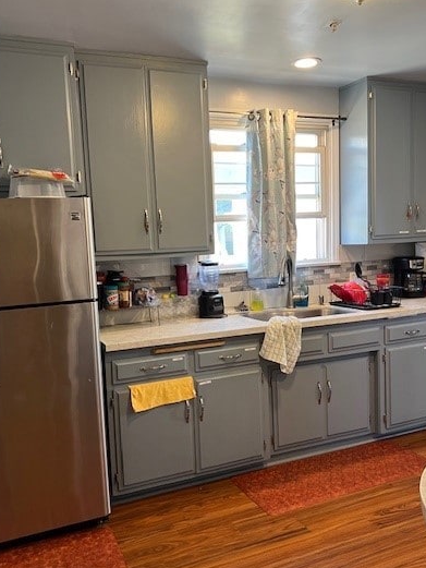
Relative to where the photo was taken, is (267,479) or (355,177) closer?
(267,479)

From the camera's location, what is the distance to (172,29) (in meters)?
2.61

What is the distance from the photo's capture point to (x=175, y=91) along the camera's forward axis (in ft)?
9.99

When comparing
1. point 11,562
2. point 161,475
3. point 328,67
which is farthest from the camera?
point 328,67

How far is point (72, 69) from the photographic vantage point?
275cm

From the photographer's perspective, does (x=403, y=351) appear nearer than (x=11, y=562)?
No

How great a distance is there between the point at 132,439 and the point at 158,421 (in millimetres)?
165

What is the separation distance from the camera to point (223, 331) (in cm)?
287

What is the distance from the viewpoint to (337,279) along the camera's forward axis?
4.01 meters

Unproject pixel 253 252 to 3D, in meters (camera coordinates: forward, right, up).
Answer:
(3.58, 0.28, 0.22)

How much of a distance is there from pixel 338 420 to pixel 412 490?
0.61 metres

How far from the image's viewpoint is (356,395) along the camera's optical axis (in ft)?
10.9

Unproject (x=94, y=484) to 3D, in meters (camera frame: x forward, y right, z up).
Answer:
(2.51, -0.58, -0.98)

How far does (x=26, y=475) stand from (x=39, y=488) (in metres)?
0.09

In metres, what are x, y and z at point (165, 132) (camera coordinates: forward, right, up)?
(3.04, -0.28, 0.88)

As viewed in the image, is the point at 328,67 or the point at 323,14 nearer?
the point at 323,14

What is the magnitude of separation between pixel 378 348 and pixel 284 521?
1.33 metres

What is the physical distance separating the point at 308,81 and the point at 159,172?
139cm

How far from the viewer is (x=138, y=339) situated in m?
2.72

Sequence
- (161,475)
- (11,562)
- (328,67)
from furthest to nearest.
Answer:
(328,67) > (161,475) > (11,562)

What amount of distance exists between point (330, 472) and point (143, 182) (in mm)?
2028

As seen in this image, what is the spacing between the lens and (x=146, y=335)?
9.27 ft

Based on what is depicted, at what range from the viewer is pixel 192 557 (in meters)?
2.28
